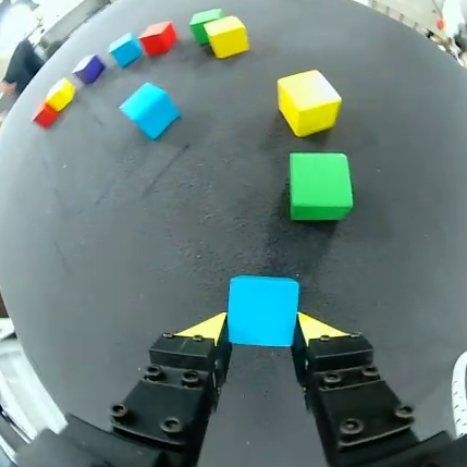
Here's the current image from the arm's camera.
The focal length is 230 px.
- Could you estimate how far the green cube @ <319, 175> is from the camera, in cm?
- Roughly 11.3 cm.
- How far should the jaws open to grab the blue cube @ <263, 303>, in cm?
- 3.1 cm wide.
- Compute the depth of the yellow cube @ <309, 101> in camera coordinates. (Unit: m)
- Depth: 0.122 m.
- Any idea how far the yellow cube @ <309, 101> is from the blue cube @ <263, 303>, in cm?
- My estimate is 11.6 cm.
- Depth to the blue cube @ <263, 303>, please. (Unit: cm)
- Somewhere near 9.8 cm.
